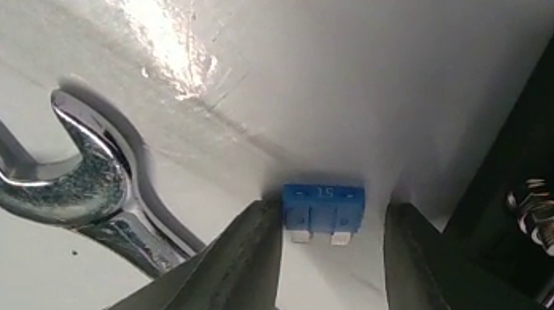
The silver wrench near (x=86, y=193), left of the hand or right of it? Going by the photo, left.
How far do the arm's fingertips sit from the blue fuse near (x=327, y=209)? The fingertips are 0.006 metres from the blue fuse near (x=327, y=209).
